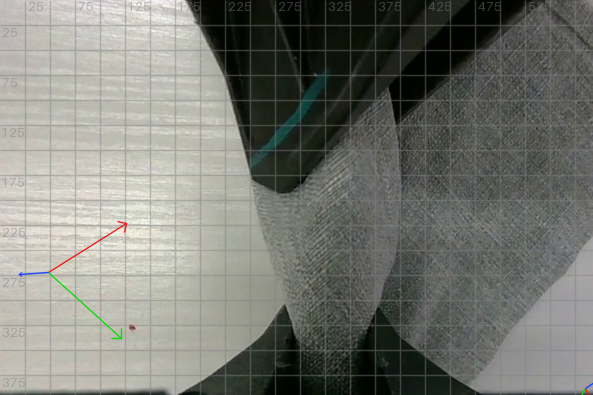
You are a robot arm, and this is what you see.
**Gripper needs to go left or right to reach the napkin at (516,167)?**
right

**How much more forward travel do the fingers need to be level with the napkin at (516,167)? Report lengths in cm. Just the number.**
4.1

